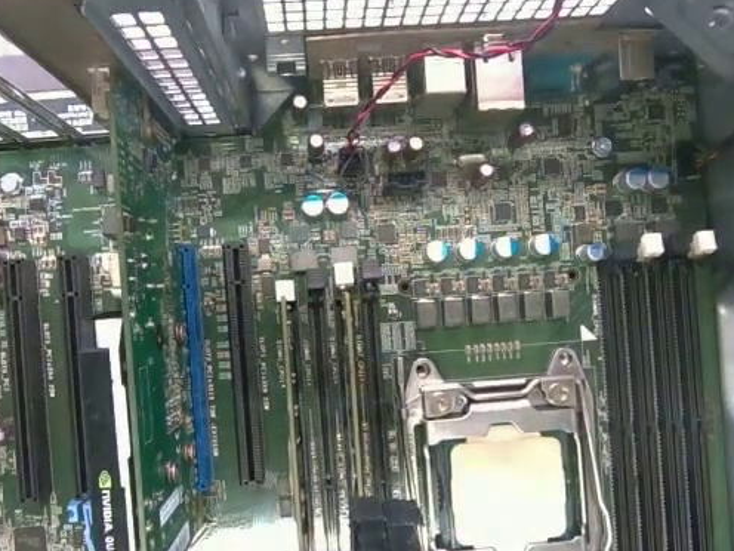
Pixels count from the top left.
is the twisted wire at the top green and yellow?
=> no, it's red and black
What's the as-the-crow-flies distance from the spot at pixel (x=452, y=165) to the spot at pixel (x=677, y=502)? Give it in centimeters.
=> approximately 15.9 centimetres
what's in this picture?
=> it's a look inside a computer case at a green motherboard with a processor, memory slots, expansion slots and an nvidia card.
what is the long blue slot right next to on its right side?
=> it's next to a long black slot on the green board.
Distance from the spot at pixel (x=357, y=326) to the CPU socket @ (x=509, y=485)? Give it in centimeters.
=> approximately 8.3 centimetres
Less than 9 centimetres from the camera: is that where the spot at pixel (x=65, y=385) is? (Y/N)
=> N
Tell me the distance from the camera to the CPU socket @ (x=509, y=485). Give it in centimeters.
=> approximately 22.0 centimetres
